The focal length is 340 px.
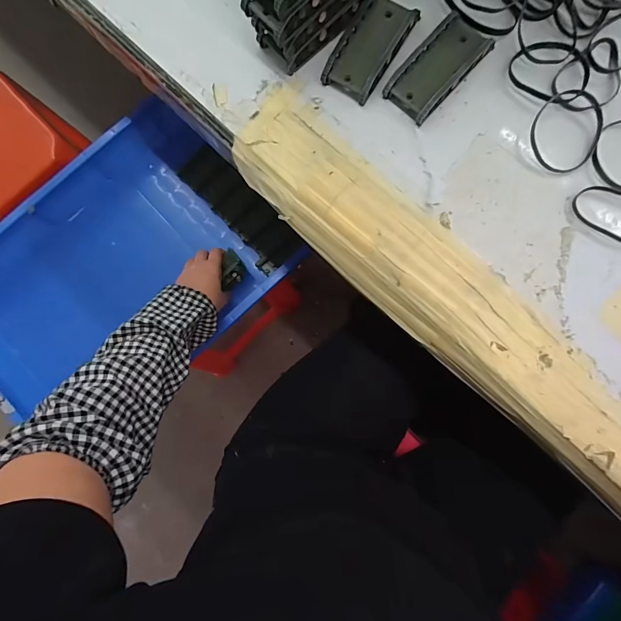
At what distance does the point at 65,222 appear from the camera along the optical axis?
22.23 inches

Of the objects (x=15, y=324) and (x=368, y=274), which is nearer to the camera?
(x=368, y=274)

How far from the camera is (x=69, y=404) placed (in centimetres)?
29.7

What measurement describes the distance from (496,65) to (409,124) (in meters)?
0.092

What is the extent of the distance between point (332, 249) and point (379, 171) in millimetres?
75

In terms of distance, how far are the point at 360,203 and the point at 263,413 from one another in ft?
1.031

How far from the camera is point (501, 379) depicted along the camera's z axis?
263 mm

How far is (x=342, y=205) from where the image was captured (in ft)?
0.908

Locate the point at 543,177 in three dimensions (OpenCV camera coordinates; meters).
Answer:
(0.192, -0.109, 0.283)

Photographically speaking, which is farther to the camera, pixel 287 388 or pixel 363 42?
pixel 287 388

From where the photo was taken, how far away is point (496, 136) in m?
0.288

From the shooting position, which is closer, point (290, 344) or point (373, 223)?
point (373, 223)

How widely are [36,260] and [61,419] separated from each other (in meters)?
0.407

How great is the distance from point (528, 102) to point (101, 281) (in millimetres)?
675

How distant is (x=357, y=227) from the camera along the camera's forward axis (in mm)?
275

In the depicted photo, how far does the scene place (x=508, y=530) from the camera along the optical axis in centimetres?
40.4

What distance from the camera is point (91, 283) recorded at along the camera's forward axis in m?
0.614

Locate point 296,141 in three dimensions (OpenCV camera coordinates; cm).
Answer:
(-1.2, -14.4, 28.8)

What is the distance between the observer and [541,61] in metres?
0.292

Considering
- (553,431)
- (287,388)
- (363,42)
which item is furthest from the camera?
(287,388)

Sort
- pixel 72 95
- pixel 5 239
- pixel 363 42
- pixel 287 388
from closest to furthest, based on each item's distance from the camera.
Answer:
pixel 363 42, pixel 287 388, pixel 5 239, pixel 72 95

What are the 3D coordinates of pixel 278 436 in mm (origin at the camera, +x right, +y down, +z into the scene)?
(-42, 163, 431)

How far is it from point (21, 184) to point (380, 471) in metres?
0.798
